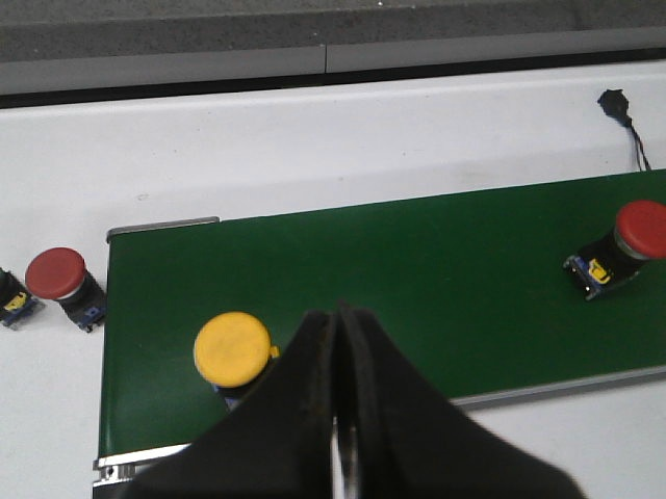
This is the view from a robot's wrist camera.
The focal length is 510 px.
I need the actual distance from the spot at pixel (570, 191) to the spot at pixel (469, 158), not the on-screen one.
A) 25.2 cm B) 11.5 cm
B)
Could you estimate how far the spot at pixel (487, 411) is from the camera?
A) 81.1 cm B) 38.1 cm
B)
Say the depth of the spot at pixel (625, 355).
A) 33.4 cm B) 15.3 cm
A)
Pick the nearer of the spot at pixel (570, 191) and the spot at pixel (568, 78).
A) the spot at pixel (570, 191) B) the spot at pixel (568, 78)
A)
